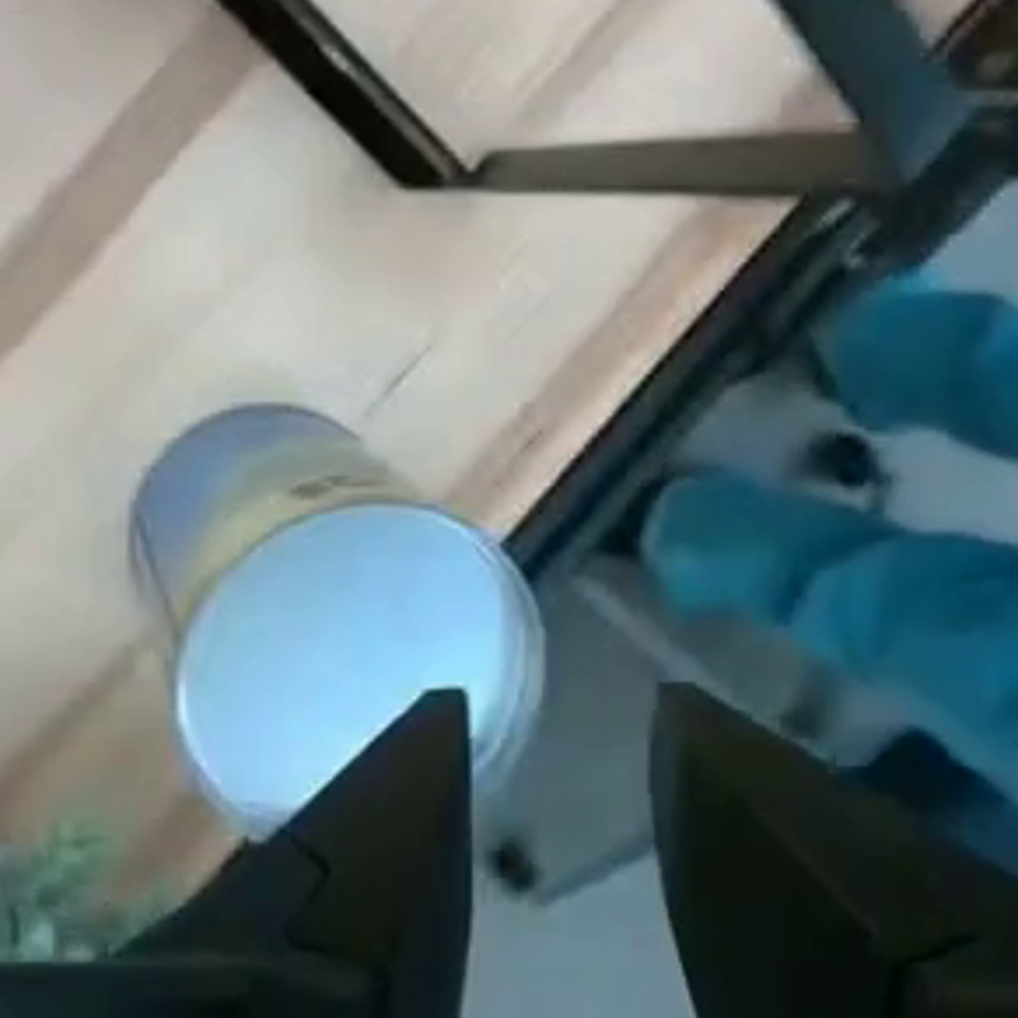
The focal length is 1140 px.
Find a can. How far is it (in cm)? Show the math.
Pixel: (341, 599)
Edge pixels: (168, 633), (521, 581)
Size in the image = √((521 − 168)² + (633 − 581)²) = 357 px
Real size ≈ 6.3 cm
Depth = focal length × real size ÷ size in the image = 1140 × 6.3 ÷ 357 = 20.1 cm
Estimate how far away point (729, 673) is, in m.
1.38
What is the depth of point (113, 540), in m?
0.28
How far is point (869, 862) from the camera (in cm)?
6.9
